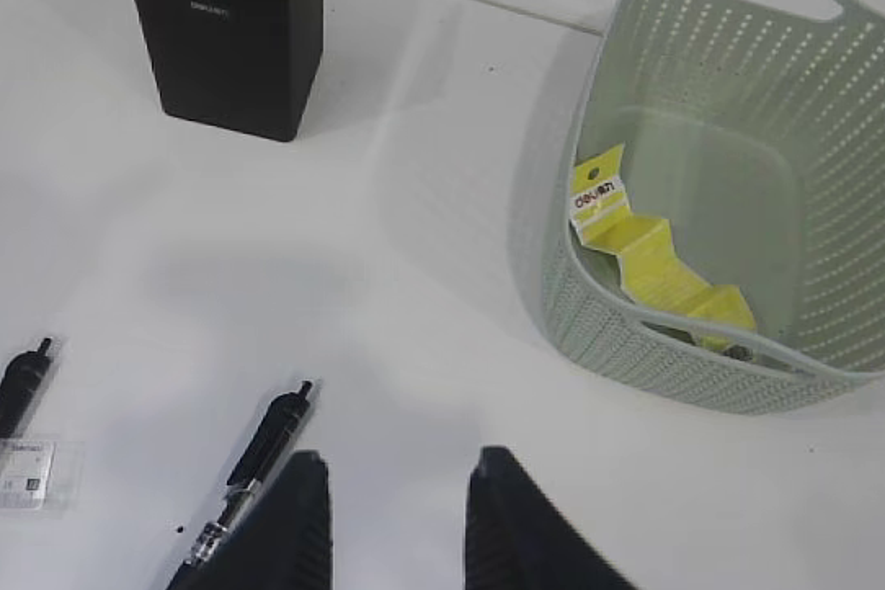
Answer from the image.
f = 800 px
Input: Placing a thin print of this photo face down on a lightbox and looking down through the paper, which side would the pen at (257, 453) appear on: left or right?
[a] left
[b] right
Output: [b] right
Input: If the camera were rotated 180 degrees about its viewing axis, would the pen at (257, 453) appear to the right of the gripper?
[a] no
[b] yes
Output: [b] yes
